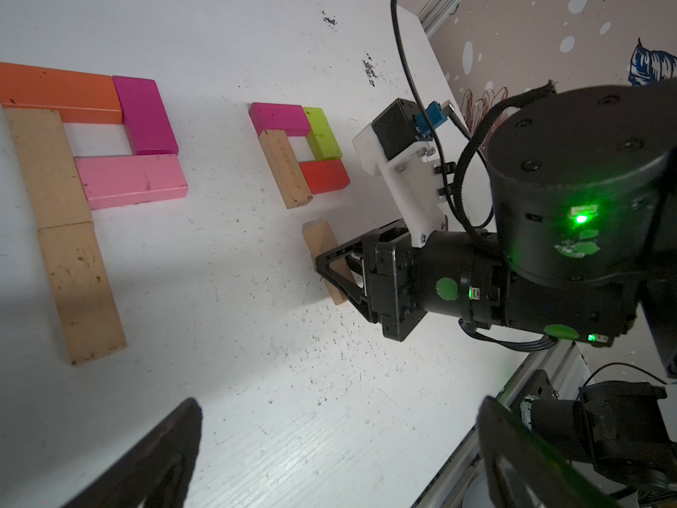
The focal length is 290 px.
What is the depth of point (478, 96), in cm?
66.0
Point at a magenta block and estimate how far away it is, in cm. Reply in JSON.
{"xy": [145, 120], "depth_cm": 21.4}
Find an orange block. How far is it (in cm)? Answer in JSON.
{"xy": [81, 94], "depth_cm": 19.4}
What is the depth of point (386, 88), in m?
0.476
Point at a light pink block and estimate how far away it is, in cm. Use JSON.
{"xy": [131, 178], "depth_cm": 19.5}
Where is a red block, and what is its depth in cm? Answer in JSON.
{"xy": [326, 175], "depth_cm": 30.8}
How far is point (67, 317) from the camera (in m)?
0.155
